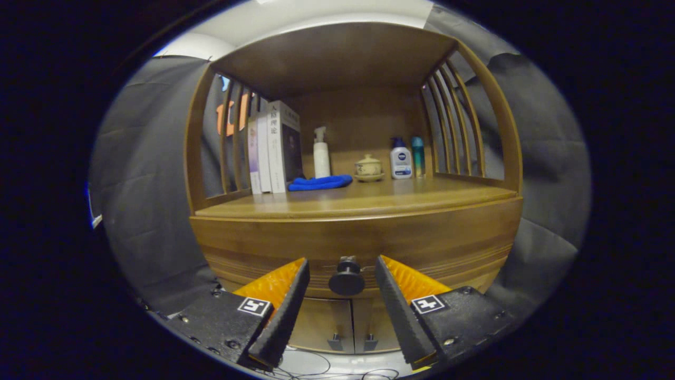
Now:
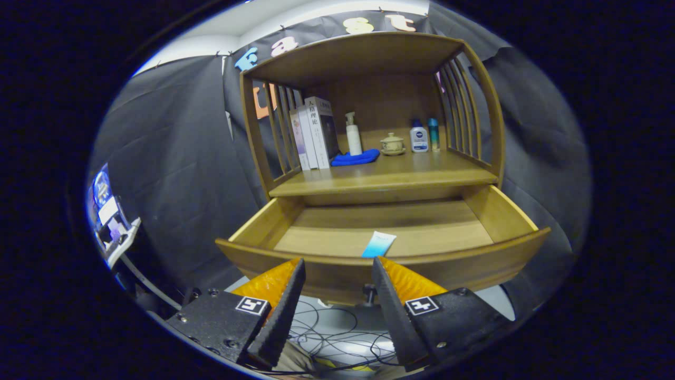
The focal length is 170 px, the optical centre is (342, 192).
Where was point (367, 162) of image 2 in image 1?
[335, 187]
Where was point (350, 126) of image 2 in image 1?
[318, 144]
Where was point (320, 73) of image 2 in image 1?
[294, 77]
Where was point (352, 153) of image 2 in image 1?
[318, 176]
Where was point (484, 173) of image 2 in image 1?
[494, 190]
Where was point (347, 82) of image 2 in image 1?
[322, 95]
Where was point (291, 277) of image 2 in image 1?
on the gripper
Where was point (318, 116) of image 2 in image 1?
[279, 125]
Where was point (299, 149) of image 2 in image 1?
[251, 166]
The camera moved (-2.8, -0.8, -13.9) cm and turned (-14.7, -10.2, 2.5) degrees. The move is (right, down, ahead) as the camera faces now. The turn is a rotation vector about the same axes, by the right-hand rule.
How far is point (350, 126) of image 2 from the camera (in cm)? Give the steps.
In image 1: (318, 144)
Lens distortion: too large to triangulate
Depth ≈ 57.3 cm
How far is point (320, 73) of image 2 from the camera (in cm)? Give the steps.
In image 1: (294, 77)
Lens distortion: too large to triangulate
Depth ≈ 41.3 cm
